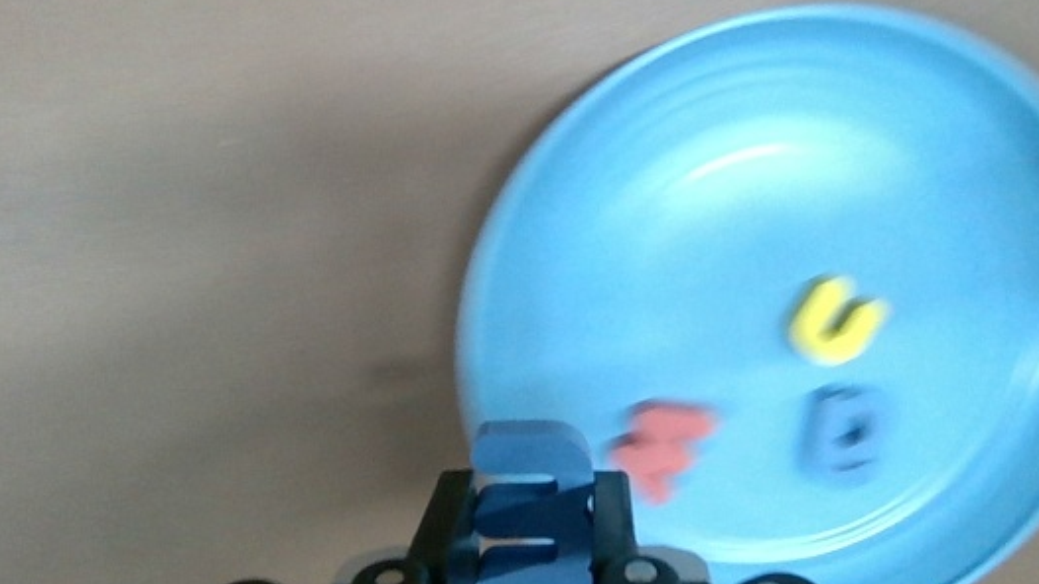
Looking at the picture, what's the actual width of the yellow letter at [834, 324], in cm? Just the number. 2.6
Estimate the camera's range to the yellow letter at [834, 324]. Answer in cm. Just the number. 24.1
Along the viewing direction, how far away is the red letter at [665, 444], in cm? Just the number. 24.3
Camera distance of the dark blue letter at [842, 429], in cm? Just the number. 24.8
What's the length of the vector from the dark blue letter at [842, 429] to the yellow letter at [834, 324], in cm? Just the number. 3.6
